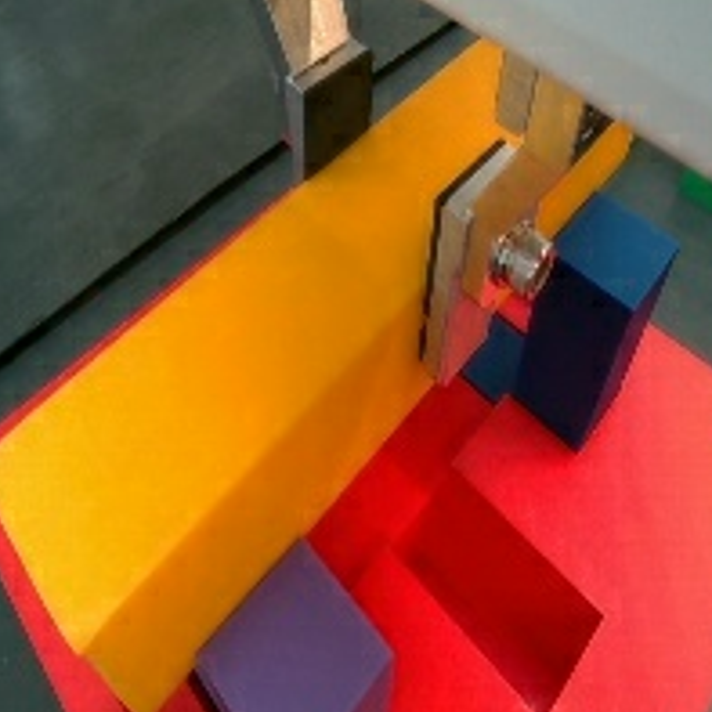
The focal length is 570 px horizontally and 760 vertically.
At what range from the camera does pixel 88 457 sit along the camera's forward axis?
0.324 ft

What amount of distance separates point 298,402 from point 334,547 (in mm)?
102

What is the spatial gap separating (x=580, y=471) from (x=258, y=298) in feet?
0.44

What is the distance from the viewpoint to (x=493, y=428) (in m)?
0.21

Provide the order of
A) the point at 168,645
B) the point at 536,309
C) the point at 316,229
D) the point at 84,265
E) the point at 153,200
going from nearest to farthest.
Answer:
1. the point at 168,645
2. the point at 316,229
3. the point at 536,309
4. the point at 84,265
5. the point at 153,200

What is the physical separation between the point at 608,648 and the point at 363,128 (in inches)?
5.31

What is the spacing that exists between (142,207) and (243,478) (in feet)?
0.92

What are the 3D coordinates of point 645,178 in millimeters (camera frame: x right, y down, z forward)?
(188, -86, 373)

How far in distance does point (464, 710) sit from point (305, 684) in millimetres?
69

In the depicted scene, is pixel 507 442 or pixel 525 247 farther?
pixel 507 442

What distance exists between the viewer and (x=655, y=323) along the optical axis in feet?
1.01

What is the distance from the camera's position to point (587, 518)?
0.625 ft

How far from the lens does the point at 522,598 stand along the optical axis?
0.20 meters

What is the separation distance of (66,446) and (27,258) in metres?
0.25

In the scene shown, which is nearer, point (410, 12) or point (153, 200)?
point (153, 200)

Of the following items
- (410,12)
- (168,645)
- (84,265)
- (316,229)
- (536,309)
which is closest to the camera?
(168,645)

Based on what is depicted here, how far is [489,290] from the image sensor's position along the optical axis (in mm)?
113

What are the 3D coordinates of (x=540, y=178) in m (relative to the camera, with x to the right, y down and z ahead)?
(0.034, -0.025, 0.107)

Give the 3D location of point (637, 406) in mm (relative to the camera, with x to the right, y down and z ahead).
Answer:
(106, 14, 213)

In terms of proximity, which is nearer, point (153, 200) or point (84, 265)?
point (84, 265)

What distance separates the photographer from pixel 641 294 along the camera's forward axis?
0.544ft

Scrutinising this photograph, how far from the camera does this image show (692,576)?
17.9 cm

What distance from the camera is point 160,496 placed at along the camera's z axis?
0.10 m
